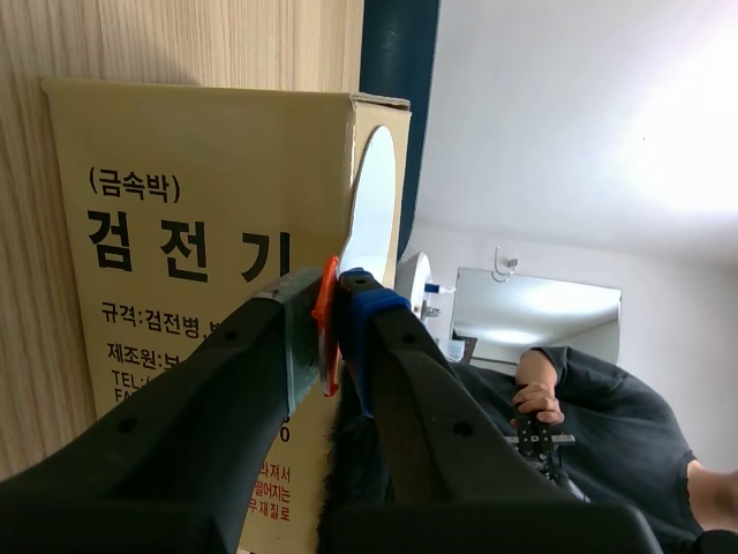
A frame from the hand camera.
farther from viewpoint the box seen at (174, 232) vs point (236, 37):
Point (236, 37).
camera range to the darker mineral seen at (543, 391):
Not found.
